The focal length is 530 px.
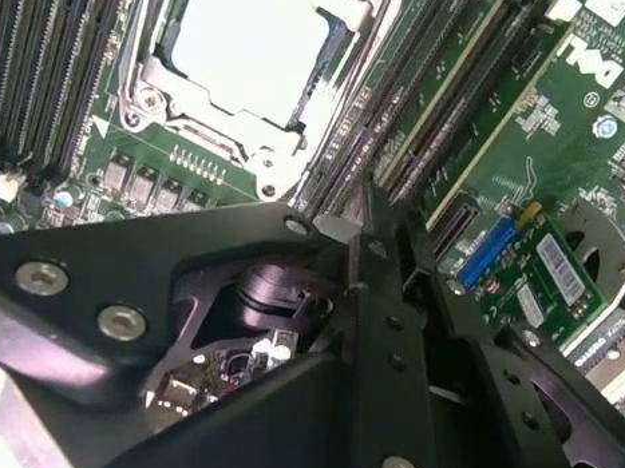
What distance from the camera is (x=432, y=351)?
0.111 m

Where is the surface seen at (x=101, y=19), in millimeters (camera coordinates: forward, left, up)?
(183, 70, 72)

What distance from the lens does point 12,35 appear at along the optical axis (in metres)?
0.189

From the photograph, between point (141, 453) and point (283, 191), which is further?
point (283, 191)

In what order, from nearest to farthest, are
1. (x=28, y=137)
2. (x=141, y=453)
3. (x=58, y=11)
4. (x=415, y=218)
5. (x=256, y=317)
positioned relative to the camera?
1. (x=141, y=453)
2. (x=256, y=317)
3. (x=415, y=218)
4. (x=58, y=11)
5. (x=28, y=137)

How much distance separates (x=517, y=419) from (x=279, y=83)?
0.135 metres

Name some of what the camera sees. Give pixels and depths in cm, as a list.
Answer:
- processor socket (249,43): 17.6 cm

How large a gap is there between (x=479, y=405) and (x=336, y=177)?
0.409ft

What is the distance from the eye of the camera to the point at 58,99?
0.651 feet

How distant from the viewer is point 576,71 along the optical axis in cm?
17.4

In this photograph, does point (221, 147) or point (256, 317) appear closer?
point (256, 317)

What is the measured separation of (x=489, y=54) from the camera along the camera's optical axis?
172 mm

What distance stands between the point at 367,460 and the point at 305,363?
0.081ft

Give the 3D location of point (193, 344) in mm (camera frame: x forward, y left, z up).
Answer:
(102, 22, -21)

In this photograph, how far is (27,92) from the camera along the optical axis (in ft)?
0.649

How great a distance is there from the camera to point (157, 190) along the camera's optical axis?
0.692 feet

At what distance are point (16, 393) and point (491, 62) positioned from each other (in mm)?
161

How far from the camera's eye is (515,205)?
19.9 centimetres
